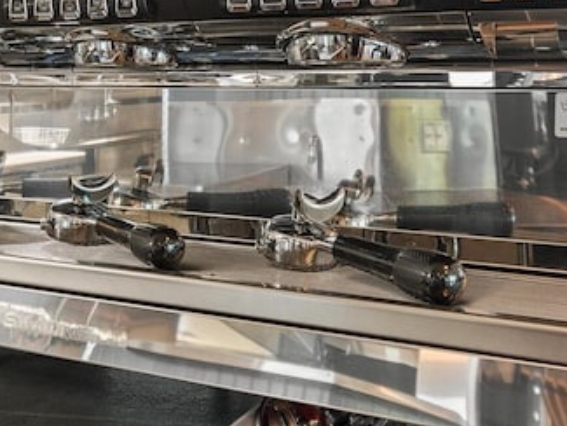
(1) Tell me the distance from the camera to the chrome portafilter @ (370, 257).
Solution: 1066 millimeters.
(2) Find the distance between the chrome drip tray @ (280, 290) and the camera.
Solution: About 1024 millimeters from the camera.
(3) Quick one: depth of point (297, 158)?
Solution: Looks like 1300 millimeters.
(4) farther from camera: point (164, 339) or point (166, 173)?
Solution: Probably point (166, 173).
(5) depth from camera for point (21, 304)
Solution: Depth: 1133 millimeters.
